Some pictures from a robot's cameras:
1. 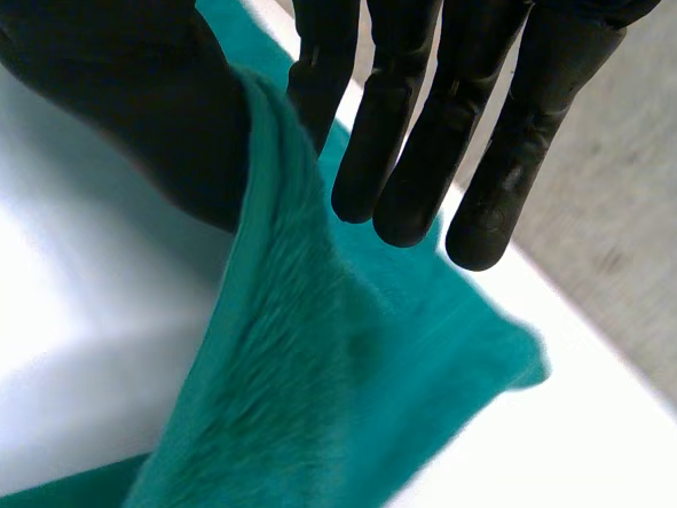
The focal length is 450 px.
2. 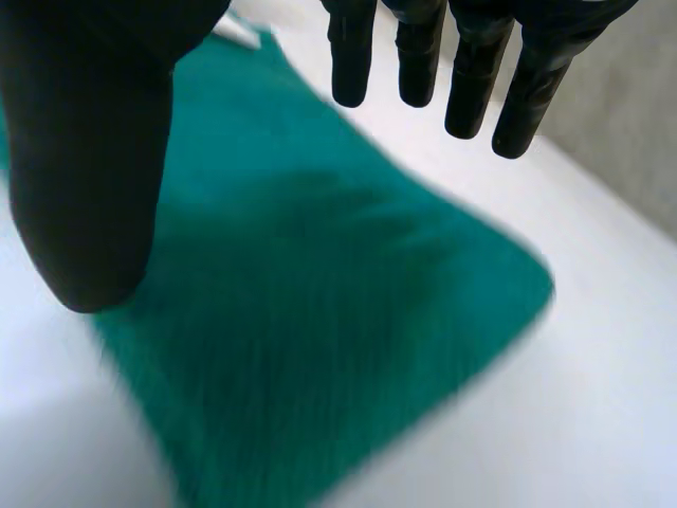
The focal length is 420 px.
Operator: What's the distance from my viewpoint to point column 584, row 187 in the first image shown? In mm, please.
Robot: 554
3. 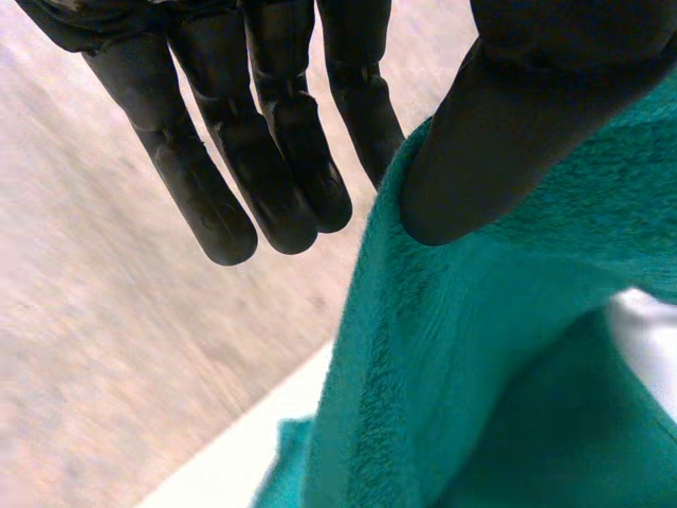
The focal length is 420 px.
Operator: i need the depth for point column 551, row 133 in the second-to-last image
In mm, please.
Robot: 621
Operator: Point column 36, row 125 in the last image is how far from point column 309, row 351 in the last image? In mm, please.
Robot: 525
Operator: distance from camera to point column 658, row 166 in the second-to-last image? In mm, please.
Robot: 538
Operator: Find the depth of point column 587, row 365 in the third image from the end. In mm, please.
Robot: 473
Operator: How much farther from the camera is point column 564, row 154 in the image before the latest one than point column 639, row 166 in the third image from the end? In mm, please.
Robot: 93
